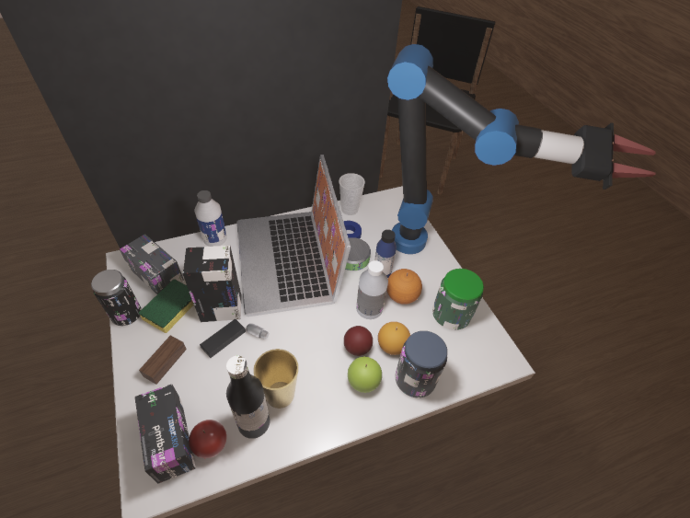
<question>Please compute the straight-line distance between the block @ (163, 360) and the bottle @ (372, 291).</question>
<answer>Approximately 0.437 metres.</answer>
<question>What's farther from the viewpoint: the block @ (163, 360) or point (411, 491)?</question>
<answer>Point (411, 491).</answer>
<question>From where this photo was taken, how far away is the plug @ (257, 330)?</question>
<answer>Approximately 0.946 metres.</answer>
